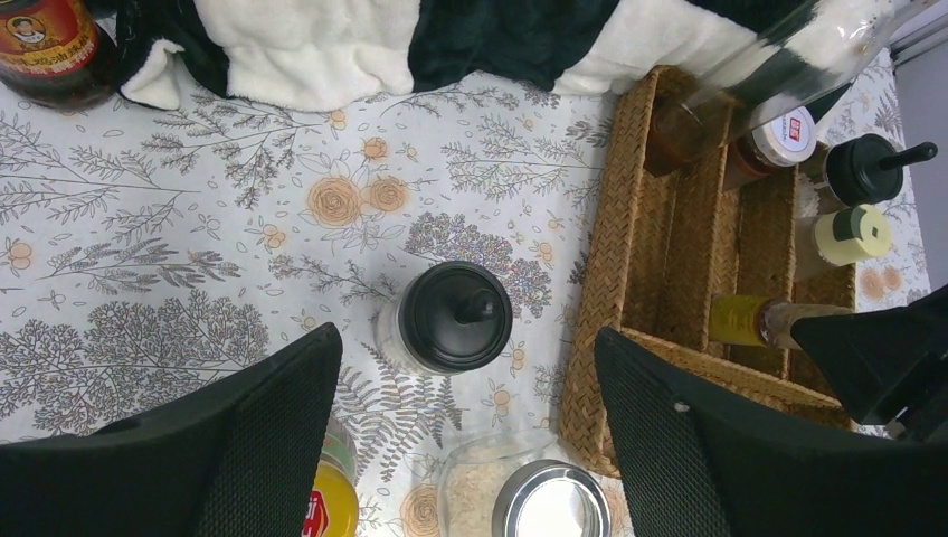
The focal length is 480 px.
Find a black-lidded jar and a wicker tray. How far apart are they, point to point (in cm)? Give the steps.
Black-lidded jar: pixel (445, 323), depth ≈ 25.7 cm
Wicker tray: pixel (676, 229), depth ≈ 45.4 cm
Difference across the image ≈ 21.7 cm
Depth difference = 45.4 − 25.7 = 19.7 cm
Total distance = √(difference across the image² + depth difference²) = √(21.7² + 19.7²) = 29.3 cm
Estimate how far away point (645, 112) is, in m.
0.409
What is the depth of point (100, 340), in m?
0.296
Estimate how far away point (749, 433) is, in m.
0.069
